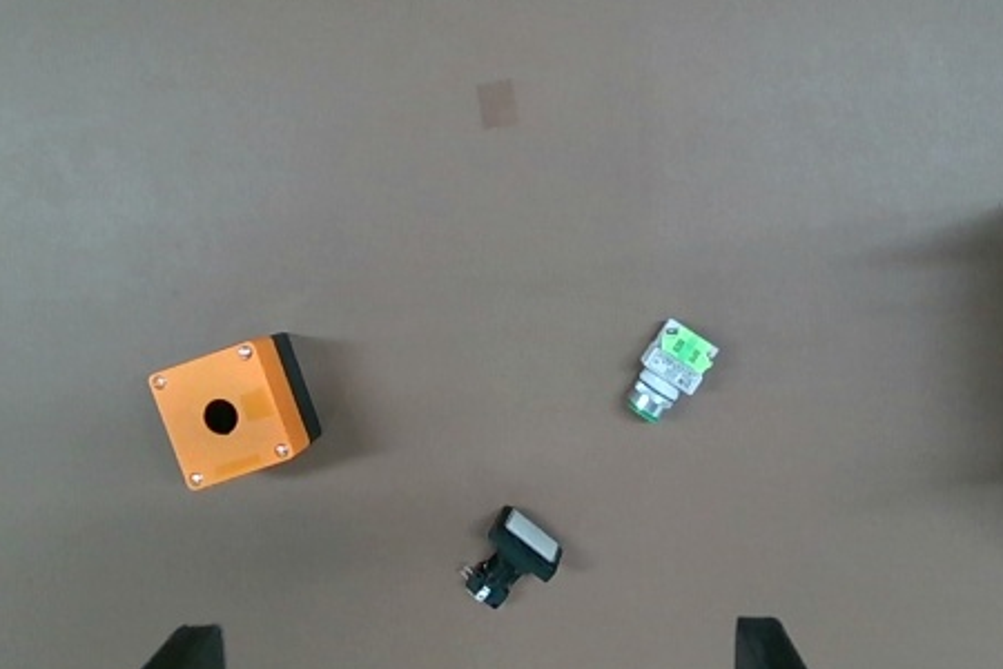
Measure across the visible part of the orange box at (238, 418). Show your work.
Physical size ~ 7.6 cm
Edges: (216, 351), (256, 469)
Apparent size = sqrt((256 - 216)**2 + (469 - 351)**2) = 125 px
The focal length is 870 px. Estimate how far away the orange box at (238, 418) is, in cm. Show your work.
Depth = focal length * physical size / apparent size = 870 * 7.6 / 125 = 52.9 cm
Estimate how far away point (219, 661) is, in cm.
15.0
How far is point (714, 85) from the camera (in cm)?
56.2
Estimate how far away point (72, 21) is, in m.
0.574
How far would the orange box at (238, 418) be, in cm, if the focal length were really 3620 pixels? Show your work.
Depth = focal length * physical size / apparent size = 3620 * 7.6 / 125 = 220.1 cm
